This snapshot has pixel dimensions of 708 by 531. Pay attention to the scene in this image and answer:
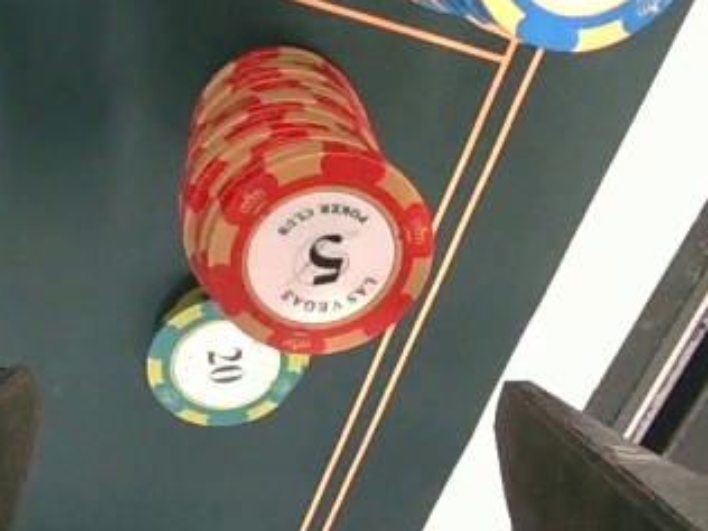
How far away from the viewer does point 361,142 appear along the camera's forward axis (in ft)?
0.52

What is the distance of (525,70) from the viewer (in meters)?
0.22

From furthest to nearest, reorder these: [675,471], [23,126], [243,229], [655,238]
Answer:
1. [655,238]
2. [23,126]
3. [243,229]
4. [675,471]

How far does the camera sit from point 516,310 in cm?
25.5

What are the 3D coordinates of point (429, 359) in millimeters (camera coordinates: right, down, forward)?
(21, 27, 255)

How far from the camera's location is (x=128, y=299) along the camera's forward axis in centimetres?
22.3

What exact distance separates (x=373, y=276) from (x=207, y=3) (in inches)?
3.05

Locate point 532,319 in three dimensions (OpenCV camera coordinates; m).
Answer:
(0.051, 0.016, 0.258)

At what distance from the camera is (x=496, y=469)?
285 millimetres

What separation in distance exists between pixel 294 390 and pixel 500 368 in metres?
0.06

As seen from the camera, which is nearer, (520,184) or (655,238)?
(520,184)

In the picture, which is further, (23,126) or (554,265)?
(554,265)

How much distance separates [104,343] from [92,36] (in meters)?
0.08

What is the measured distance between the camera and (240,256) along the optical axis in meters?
0.15

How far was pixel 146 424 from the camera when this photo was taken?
0.24 metres

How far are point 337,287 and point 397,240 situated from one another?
0.53 inches

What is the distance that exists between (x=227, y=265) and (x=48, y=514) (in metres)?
0.14

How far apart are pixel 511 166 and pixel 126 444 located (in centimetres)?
13.0

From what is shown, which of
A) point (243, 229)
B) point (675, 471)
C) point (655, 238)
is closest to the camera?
point (675, 471)

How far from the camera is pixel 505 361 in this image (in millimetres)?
263

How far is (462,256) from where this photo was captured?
241 mm

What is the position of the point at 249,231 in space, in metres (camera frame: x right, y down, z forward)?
(-0.018, -0.006, 0.148)
